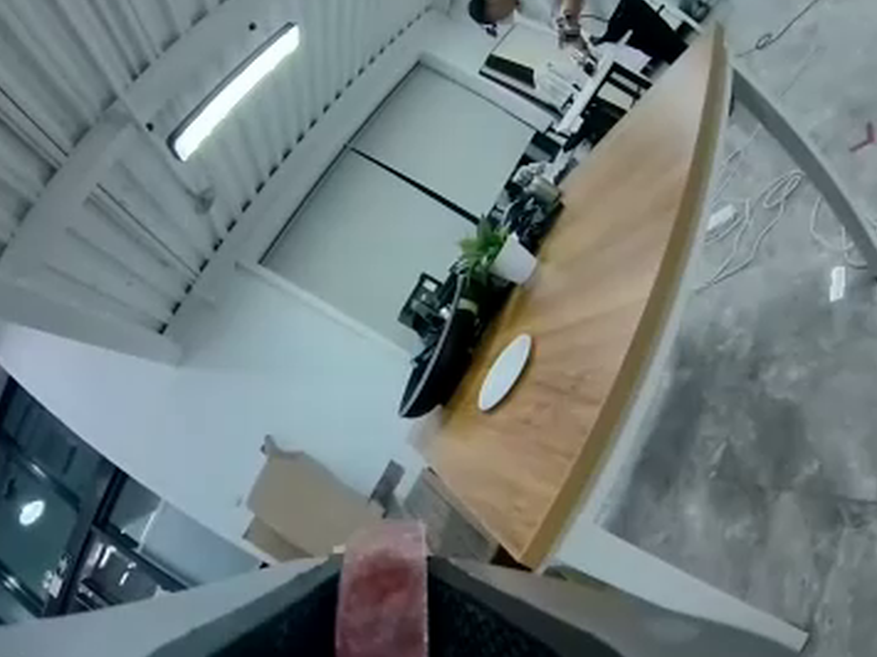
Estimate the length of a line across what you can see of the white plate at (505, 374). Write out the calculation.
Physical size ≈ 15.9 cm
Edges: (480, 408), (528, 336)
Apparent size = √((528 − 480)² + (408 − 336)²) = 87 px
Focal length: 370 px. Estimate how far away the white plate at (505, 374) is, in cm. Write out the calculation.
Distance = focal length × physical size / apparent size = 370 × 15.9 / 87 = 67.6 cm
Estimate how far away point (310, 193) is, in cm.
380.0
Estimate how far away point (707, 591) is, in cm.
38.1
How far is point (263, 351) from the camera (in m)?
3.475
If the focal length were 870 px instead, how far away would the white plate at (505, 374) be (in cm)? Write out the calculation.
Distance = focal length × physical size / apparent size = 870 × 15.9 / 87 = 159.0 cm
